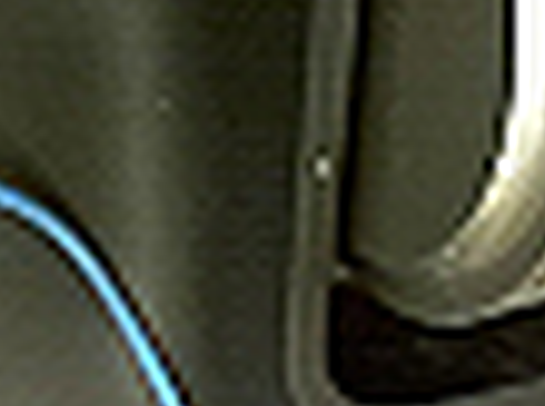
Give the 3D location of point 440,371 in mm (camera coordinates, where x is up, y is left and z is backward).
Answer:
(-48, -49, -250)

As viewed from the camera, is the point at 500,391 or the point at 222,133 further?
the point at 500,391

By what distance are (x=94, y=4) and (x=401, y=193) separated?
7.5 cm

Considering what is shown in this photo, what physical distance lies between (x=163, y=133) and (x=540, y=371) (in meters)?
0.133

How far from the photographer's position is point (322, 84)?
18.3 cm

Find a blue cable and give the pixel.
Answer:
(94, 282)

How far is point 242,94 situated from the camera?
0.196 m

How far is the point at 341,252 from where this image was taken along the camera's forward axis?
208 millimetres

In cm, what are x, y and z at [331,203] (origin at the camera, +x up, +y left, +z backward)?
(0.0, -1.3, -19.5)

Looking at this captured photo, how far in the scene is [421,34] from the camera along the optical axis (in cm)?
17.3

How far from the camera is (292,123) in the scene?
189 mm

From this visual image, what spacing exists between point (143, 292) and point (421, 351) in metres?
0.086

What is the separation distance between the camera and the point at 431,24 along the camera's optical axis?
6.68 inches

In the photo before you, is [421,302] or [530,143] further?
[421,302]

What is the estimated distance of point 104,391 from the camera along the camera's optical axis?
0.722 ft

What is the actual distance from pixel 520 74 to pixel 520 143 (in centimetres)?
1.2

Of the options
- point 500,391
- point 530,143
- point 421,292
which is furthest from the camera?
point 500,391

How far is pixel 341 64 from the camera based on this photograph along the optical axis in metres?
0.182
